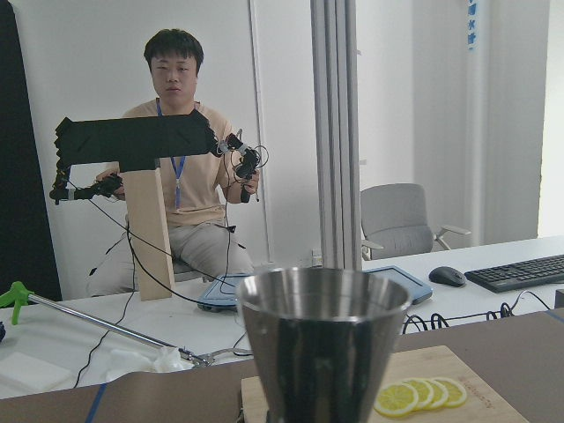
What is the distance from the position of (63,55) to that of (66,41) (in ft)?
0.239

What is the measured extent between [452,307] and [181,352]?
67.1 centimetres

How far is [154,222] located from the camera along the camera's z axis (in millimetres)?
1218

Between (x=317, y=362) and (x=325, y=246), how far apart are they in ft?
1.447

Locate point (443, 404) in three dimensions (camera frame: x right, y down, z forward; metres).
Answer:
(0.203, 0.240, 0.515)

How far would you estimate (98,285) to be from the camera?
136.8 centimetres

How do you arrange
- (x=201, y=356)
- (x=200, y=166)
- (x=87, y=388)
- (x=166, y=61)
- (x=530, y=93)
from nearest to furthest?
(x=87, y=388), (x=201, y=356), (x=166, y=61), (x=200, y=166), (x=530, y=93)

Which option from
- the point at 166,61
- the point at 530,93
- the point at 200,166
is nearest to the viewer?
the point at 166,61

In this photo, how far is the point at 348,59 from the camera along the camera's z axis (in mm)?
607

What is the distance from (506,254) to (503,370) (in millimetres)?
913

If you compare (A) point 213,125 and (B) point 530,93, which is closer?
(A) point 213,125

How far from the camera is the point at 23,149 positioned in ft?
7.216

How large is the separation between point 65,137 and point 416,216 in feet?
6.033

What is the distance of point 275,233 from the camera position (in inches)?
105.10

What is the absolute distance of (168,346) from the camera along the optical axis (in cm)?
89.7

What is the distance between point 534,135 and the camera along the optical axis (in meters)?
2.172

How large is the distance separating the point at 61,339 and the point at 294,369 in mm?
1026

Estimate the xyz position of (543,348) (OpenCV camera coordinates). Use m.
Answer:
(0.416, 0.215, 0.650)

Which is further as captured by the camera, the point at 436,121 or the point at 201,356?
the point at 436,121

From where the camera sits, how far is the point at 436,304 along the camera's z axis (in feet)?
3.517

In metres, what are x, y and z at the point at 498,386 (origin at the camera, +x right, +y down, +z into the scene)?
(0.302, 0.242, 0.571)

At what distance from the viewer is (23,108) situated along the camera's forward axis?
7.128 feet

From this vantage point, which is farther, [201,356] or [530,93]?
[530,93]
